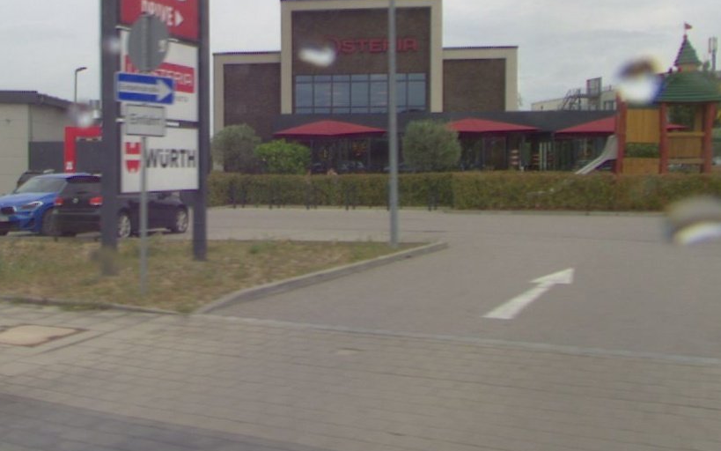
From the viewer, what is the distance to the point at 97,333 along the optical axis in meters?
7.24

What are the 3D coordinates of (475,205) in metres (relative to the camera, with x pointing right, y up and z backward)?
(3.43, 0.63, -28.35)

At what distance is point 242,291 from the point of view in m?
9.06

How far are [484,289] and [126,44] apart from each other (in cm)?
520

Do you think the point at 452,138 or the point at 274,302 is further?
the point at 452,138

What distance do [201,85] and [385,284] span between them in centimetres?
403

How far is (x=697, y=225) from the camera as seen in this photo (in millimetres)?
23193

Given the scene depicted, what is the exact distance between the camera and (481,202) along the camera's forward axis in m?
28.2

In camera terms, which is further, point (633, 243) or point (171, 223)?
point (171, 223)

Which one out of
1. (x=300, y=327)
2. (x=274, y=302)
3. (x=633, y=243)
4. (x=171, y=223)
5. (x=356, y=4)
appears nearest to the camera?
(x=300, y=327)

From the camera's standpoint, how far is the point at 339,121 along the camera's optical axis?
40227 millimetres

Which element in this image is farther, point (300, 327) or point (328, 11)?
point (328, 11)

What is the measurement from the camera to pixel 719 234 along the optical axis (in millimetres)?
20515

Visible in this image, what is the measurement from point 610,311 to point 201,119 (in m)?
6.25

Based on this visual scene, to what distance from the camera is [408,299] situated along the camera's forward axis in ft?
31.6

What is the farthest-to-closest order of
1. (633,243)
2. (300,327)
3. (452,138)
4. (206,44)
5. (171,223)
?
(452,138), (171,223), (633,243), (206,44), (300,327)

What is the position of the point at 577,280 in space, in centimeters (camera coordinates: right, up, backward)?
(260, -63, -1159)

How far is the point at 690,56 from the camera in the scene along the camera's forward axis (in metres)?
29.5

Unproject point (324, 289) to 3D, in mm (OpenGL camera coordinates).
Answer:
(-439, -714, -10255)

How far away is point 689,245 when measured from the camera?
707 inches

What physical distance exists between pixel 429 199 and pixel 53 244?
1518cm

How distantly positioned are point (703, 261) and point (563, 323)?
6.96m

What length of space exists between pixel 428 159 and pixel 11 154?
88.5 feet
